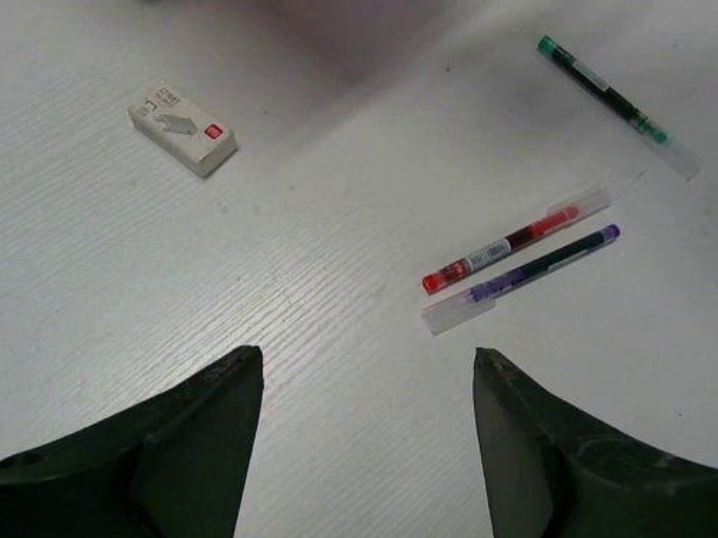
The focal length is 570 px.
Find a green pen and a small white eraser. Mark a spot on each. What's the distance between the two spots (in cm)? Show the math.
Green pen: at (675, 154), depth ≈ 39.3 cm
Small white eraser: at (168, 118), depth ≈ 32.2 cm
Difference in the image plane ≈ 32.8 cm
Depth difference = 39.3 - 32.2 = 7.1 cm
Total distance = sqrt(difference in the image plane^2 + depth difference^2) = sqrt(32.8^2 + 7.1^2) = 33.6 cm
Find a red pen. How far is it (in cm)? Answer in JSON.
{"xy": [589, 201], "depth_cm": 36.6}
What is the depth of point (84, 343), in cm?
29.3
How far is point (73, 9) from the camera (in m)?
0.352
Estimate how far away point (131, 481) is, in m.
0.076
